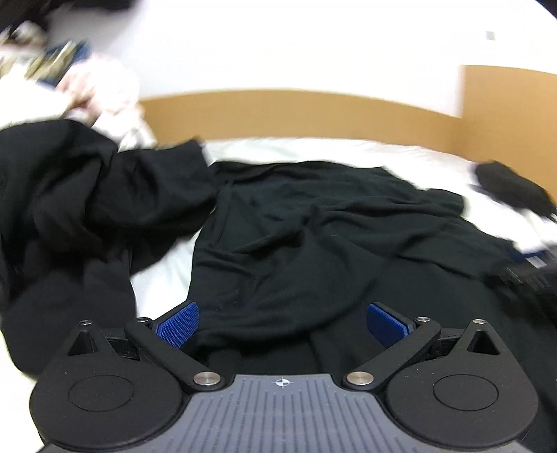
**Please report the distance between the lens and the large black garment at pixel (313, 227). (in meters) Digits only.**
0.325

**How far back from the lens is point (398, 81)? (in meters) Digits only.**
0.969

**How much depth separates point (84, 207) from point (426, 83)? (in meters) Digits only.**
0.797

**How far does point (211, 246) lie from the point of view of this shot? (in meters) Digits only.**
0.281

**Estimate the distance between the camera and point (367, 187). (in meters) Digits only.**
0.482

**Judge whether point (276, 355) lies more than 0.39 m away from the camera. True or false?**
False

**What is the depth value of point (175, 181)? (in meters) Digits only.**
0.314

